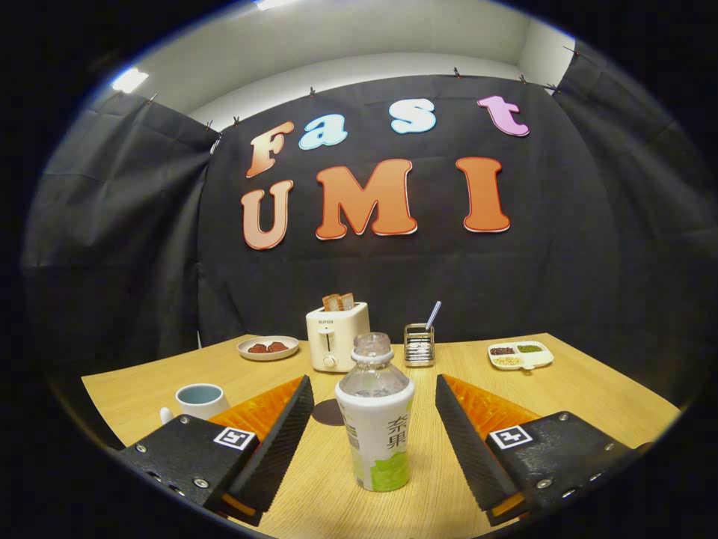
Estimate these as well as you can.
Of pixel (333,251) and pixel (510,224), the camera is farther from pixel (333,251).
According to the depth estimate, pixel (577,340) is fifty-three centimetres from the camera.
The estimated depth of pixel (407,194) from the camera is seventy-one centimetres.
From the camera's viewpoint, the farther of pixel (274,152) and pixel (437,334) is pixel (274,152).
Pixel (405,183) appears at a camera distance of seventy-two centimetres.
